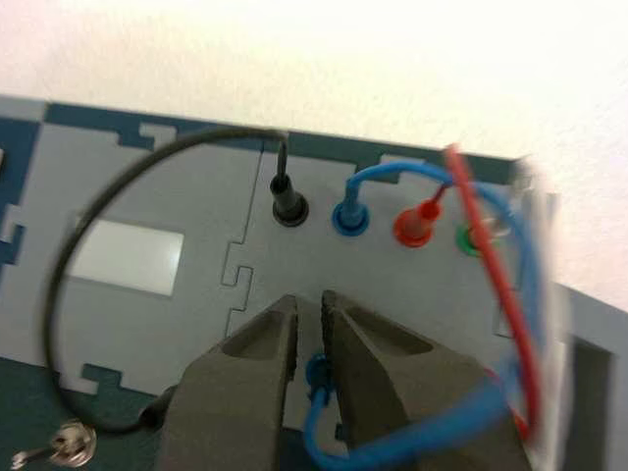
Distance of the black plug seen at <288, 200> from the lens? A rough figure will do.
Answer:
14 centimeters
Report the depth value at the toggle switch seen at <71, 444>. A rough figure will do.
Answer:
15 centimeters
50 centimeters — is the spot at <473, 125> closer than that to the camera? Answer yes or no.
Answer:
yes
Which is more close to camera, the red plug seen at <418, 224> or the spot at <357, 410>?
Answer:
the spot at <357, 410>
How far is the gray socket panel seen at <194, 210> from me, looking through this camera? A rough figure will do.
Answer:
16 centimeters
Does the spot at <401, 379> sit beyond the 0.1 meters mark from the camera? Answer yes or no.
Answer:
no
